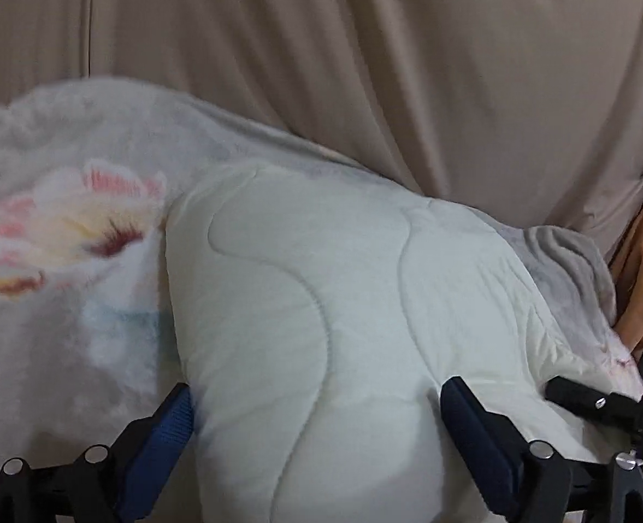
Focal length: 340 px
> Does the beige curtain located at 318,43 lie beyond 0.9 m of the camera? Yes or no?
No.
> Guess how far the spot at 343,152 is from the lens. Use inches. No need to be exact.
19 in.
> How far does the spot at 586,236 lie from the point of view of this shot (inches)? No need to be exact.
23 in.
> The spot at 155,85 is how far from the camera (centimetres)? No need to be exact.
35 cm.
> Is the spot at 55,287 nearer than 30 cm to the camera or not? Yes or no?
Yes.
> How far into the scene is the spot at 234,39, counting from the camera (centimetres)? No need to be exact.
33 cm.
